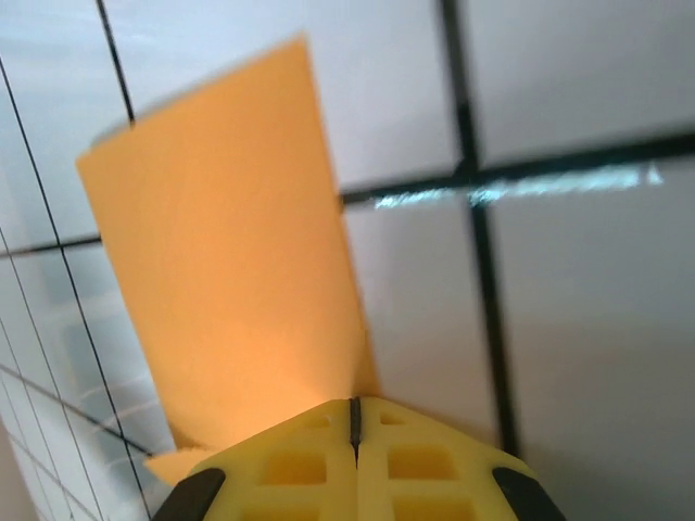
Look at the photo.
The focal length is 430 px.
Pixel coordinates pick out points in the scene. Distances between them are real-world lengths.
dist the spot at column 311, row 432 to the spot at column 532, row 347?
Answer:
~0.040m
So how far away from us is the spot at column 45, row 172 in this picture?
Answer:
~0.182m
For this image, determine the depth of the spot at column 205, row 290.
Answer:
~0.123m
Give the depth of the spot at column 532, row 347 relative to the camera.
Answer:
~0.066m
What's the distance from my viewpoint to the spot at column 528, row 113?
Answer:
~0.058m
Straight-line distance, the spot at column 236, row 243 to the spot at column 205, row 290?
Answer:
~0.024m
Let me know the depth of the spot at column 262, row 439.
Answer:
~0.073m
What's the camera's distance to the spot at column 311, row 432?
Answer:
~0.075m
